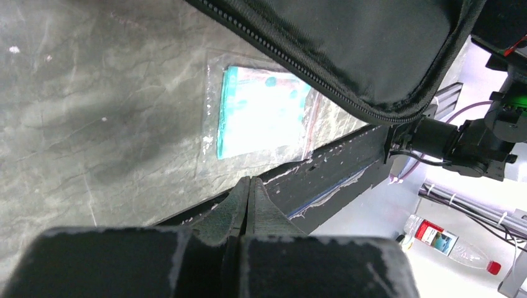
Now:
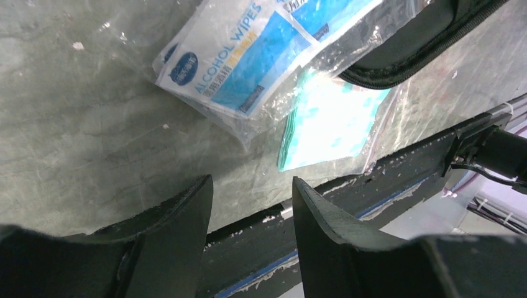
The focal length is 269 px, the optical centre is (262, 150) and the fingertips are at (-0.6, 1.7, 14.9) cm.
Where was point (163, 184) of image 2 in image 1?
[108, 173]
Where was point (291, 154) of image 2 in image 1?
[227, 143]
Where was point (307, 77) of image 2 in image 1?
[231, 74]
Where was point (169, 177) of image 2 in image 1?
[112, 167]
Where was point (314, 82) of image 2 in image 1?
[238, 78]
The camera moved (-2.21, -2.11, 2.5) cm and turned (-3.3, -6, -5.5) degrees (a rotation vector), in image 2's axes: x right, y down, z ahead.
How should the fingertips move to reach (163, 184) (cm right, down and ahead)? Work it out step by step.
Match in image 1: (108, 173)
Lens distortion: small
Corrected for the turn = (108, 173) rotated by (3.3, 6, 5.5) degrees = (143, 144)
Shift in y = 144 - 184 = -40 px
Pixels from centre = 144 - 150 = -6 px
Depth = (focal length × move down - pixels from centre × move ahead) / shift = (269 × (-2.11) - (-6) × 2.5) / (-40) = (-567.59 - (-15)) / (-40) = -552.59 / (-40) = 13.8 cm
Right of the camera = (x - centre x) × depth / focal length = (163 - 262) × 13.8 / 269 = -5.1 cm
Down from the camera = (y - centre y) × depth / focal length = (184 - 150) × 13.8 / 269 = 1.7 cm
From the fingertips = (right, down, depth) - fingertips = (-5.1, 1.7, 13.8) - (-0.6, 1.7, 14.9) = (-4.5, 0.0, -1.1) cm
Would closing now pinch that exact spot? maybe
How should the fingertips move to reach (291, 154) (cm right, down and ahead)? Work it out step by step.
Match in image 1: (227, 143)
Lens distortion: small
Corrected for the turn = (227, 143) rotated by (3.3, 6, 5.5) degrees = (257, 126)
Shift in x = 257 - 291 = -34 px
Pixels from centre = 257 - 262 = -5 px
Depth = (focal length × move right - pixels from centre × move ahead) / shift = (269 × (-2.21) - (-5) × 2.5) / (-34) = (-594.49 - (-12.5)) / (-34) = -581.99 / (-34) = 17.1 cm
Right of the camera = (x - centre x) × depth / focal length = (291 - 262) × 17.1 / 269 = 1.8 cm
Down from the camera = (y - centre y) × depth / focal length = (154 - 150) × 17.1 / 269 = 0.3 cm
From the fingertips = (right, down, depth) - fingertips = (1.8, 0.3, 17.1) - (-0.6, 1.7, 14.9) = (2.4, -1.4, 2.2) cm
Would closing now pinch that exact spot? no
